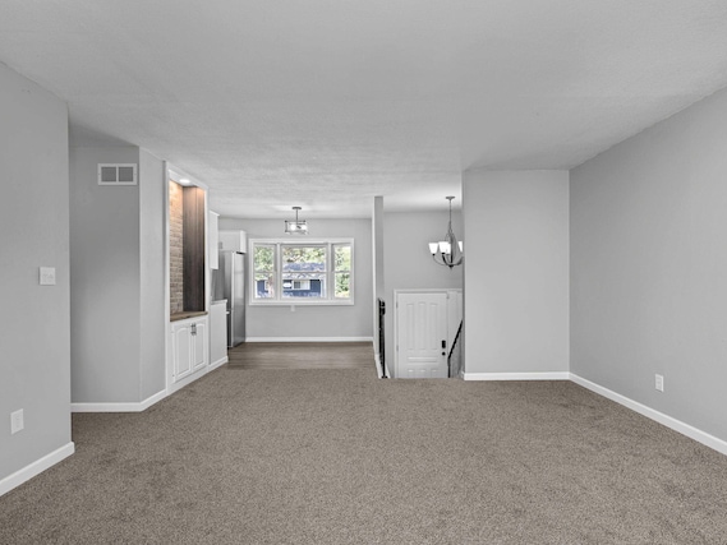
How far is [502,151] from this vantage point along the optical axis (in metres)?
5.07

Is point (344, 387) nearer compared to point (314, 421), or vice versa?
point (314, 421)

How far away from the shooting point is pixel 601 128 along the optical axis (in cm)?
427

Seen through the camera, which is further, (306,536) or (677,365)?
(677,365)

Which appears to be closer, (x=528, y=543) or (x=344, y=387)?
(x=528, y=543)

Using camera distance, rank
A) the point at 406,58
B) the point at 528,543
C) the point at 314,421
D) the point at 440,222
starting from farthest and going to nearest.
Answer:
1. the point at 440,222
2. the point at 314,421
3. the point at 406,58
4. the point at 528,543

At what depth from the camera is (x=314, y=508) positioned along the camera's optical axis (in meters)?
2.63

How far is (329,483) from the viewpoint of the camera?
9.73 ft

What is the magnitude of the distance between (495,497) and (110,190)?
13.4ft

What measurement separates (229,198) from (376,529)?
6096mm

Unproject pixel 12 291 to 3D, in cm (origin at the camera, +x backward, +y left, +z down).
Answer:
(-297, 204, 11)

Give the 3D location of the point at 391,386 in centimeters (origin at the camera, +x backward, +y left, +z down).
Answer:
(-573, -32, 128)

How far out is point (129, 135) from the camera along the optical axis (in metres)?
4.39

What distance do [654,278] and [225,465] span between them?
3622mm

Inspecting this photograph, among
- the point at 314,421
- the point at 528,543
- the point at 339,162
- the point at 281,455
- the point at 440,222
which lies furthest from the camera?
the point at 440,222

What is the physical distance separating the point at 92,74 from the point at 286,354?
6162mm

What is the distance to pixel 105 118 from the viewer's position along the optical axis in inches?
154

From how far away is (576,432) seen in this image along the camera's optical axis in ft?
12.8

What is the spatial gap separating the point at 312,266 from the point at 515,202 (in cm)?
544

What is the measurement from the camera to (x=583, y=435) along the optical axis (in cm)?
381

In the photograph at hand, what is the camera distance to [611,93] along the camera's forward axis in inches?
136

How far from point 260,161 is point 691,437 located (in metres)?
4.48

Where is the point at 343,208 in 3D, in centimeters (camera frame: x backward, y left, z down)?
(-894, 36, -112)
